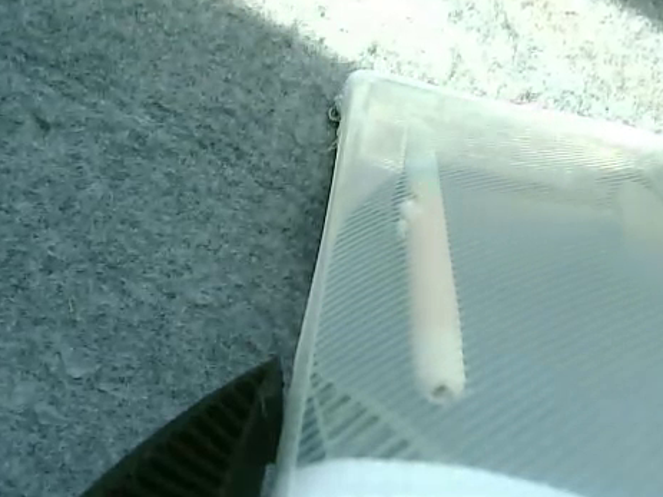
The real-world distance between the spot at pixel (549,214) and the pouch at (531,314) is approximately five centimetres.
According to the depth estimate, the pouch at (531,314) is twenty-one centimetres from the camera.
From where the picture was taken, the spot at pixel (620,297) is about twenty-three centimetres away.
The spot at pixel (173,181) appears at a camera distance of twenty-four centimetres.
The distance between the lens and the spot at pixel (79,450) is twenty-four centimetres.
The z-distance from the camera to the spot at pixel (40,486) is twenty-four centimetres.
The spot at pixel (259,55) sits twenty-four centimetres from the camera.
